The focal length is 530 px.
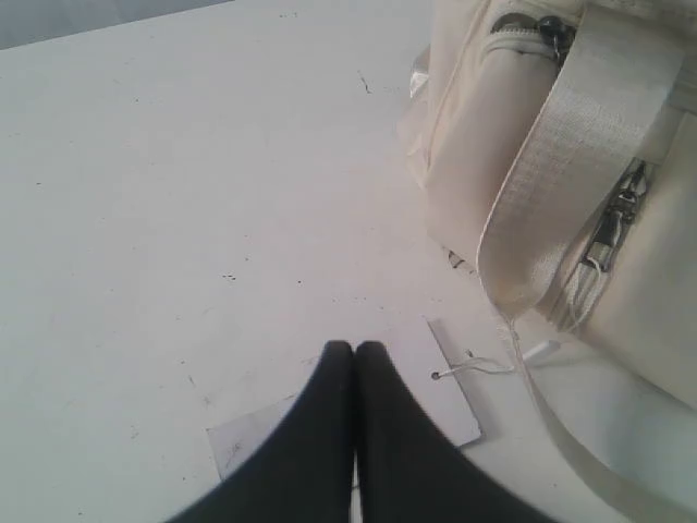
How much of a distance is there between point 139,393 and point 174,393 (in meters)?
0.017

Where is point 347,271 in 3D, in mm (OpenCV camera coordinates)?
(1, 19, 286)

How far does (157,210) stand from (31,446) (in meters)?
0.153

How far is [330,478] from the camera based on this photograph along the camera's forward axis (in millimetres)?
68

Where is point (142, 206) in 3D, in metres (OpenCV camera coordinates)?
(-0.133, -0.020, 0.350)

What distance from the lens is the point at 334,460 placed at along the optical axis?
7.3 cm

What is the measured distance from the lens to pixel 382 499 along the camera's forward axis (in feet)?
0.208

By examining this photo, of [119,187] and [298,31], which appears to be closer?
[119,187]

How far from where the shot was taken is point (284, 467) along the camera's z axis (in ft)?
0.232

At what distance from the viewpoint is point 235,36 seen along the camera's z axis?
536 mm

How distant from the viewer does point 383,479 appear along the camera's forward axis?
68 millimetres

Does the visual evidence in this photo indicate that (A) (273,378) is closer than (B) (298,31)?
Yes

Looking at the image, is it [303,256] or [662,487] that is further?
[303,256]

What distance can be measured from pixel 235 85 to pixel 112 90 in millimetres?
117

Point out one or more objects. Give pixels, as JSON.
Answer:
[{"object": "paper tag", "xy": [445, 398]}]

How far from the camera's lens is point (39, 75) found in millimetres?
529

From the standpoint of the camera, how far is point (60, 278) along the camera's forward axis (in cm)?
31.2

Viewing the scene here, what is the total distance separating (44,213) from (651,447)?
370 mm
